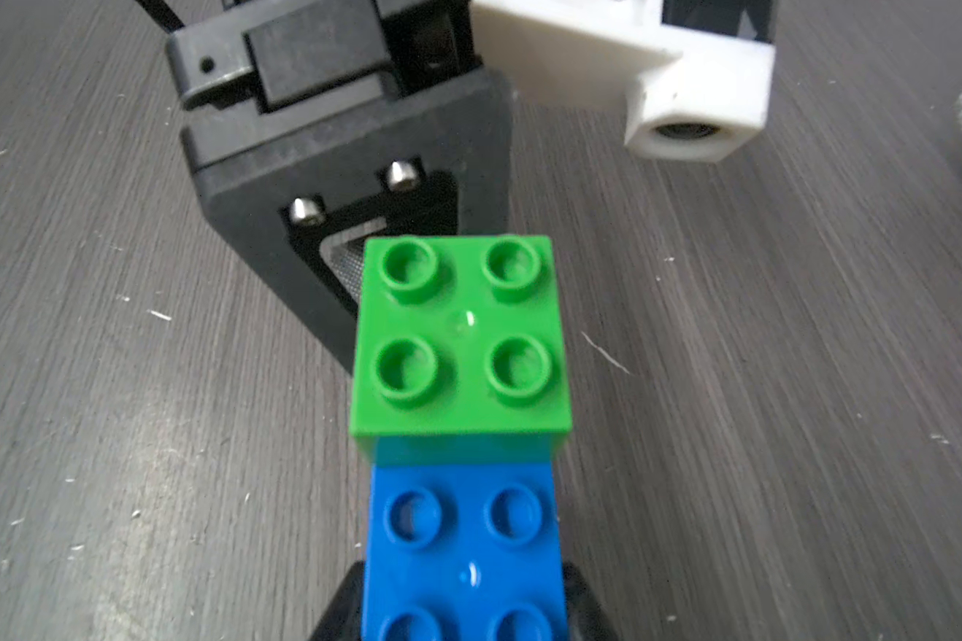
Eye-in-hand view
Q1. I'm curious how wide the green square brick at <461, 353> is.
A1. 1.3 inches

